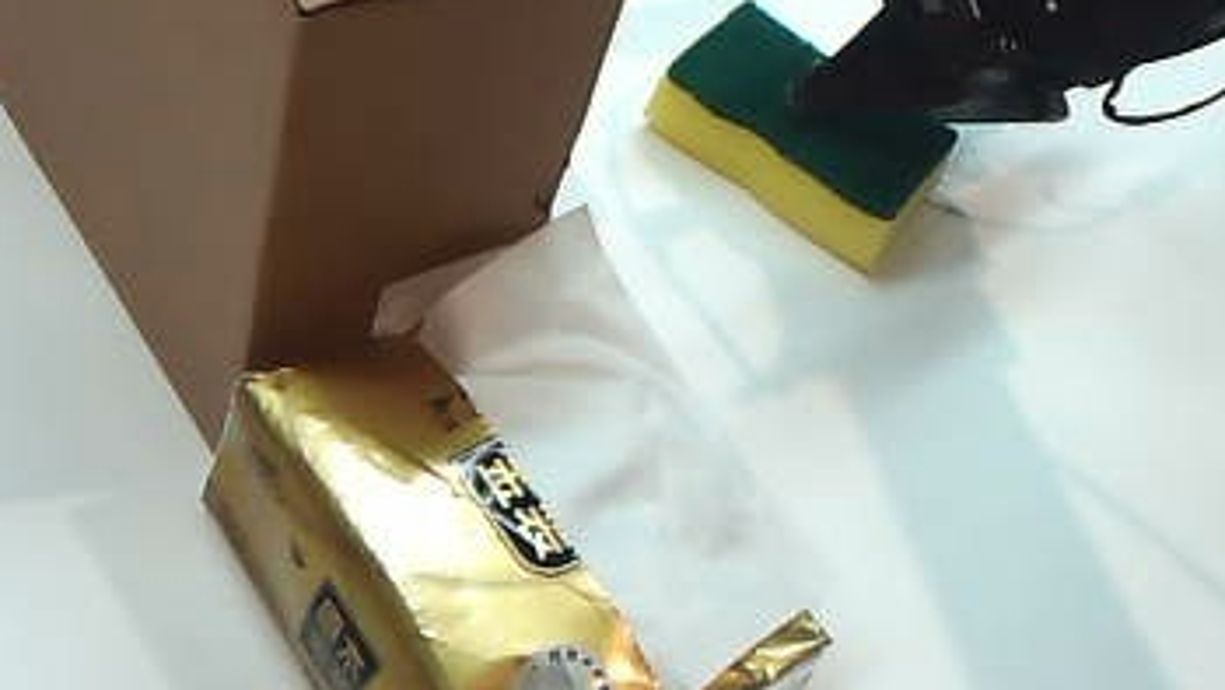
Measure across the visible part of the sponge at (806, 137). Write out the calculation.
Real size ≈ 10.3 cm
Opposite edges: (681, 57), (913, 206)
Apparent size = √((913 - 681)² + (206 - 57)²) = 276 px
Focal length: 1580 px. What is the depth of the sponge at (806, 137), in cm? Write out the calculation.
Depth = focal length · real size / apparent size = 1580 · 10.3 / 276 = 59.0 cm
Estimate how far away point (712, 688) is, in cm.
37.9
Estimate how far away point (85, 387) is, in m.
0.445
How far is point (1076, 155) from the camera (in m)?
0.689
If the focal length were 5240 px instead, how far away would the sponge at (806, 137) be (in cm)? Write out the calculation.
Depth = focal length · real size / apparent size = 5240 · 10.3 / 276 = 195.6 cm
